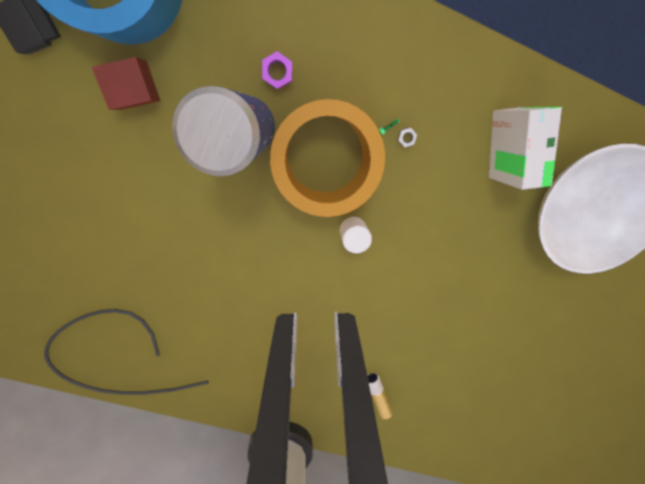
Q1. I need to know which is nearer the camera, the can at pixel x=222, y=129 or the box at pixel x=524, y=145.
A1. The can

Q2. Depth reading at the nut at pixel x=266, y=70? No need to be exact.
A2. 306 mm

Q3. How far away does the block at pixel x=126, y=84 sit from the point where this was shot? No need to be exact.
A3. 296 mm

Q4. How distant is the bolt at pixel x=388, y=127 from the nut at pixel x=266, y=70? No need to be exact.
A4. 126 mm

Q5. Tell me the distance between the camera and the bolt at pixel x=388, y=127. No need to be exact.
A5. 338 mm

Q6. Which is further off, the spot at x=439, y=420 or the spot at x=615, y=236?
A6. The spot at x=439, y=420

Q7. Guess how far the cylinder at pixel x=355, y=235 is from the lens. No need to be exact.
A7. 345 mm

